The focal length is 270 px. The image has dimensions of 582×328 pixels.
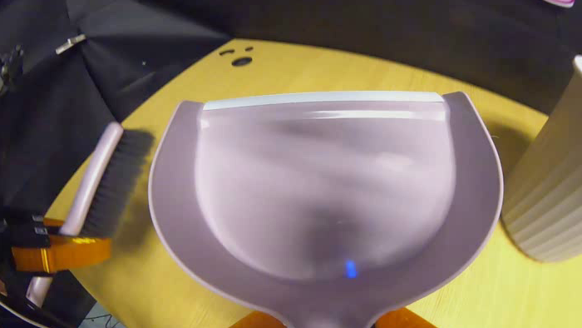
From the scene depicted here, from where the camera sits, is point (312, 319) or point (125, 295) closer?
point (312, 319)

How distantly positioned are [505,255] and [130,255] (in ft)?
1.674

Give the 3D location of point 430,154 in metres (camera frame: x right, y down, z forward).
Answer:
(0.090, -0.008, 0.156)

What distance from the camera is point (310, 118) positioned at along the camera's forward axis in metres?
0.174

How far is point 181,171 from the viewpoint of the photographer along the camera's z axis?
0.538 feet

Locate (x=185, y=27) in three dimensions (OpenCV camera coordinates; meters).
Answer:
(-0.277, -0.387, 0.550)

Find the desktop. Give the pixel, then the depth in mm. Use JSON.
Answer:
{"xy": [520, 305], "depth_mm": 187}

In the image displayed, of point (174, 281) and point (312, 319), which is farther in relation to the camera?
point (174, 281)

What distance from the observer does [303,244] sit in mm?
149

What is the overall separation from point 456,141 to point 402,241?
84 mm

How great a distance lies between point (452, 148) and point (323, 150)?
8.7cm

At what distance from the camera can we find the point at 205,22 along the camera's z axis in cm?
56.0

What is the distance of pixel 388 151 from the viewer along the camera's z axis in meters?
0.162

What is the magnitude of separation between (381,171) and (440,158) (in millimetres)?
42

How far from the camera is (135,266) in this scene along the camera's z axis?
303 mm

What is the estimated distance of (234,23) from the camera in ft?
1.902

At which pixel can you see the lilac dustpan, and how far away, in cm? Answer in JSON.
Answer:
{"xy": [325, 196], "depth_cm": 16.0}

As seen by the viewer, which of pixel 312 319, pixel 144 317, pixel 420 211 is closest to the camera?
pixel 312 319

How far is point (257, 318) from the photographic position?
10.7 centimetres

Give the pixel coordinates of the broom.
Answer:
[108, 180]
